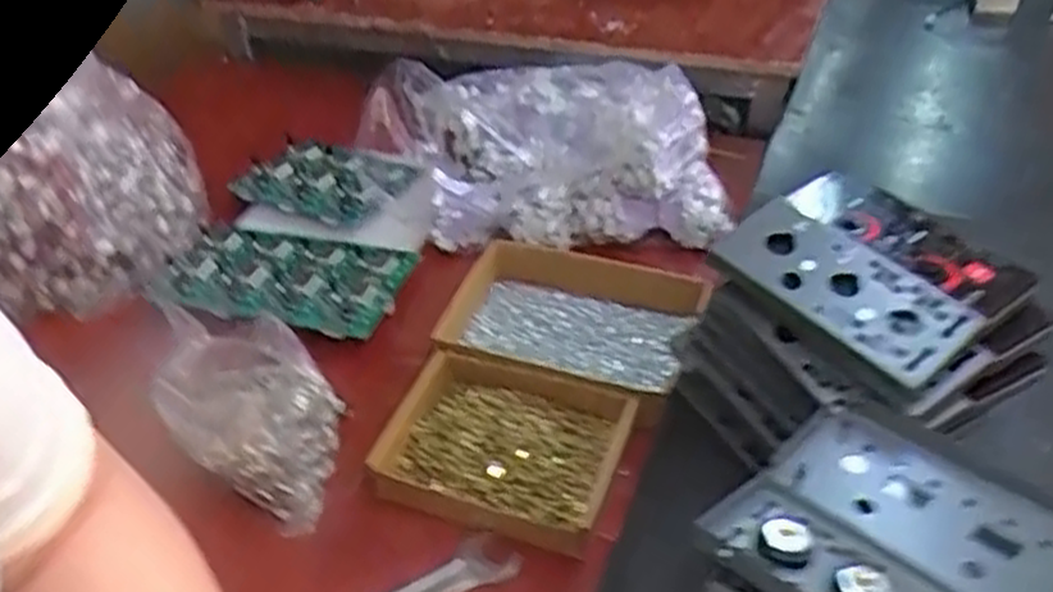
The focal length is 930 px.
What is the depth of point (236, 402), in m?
0.649
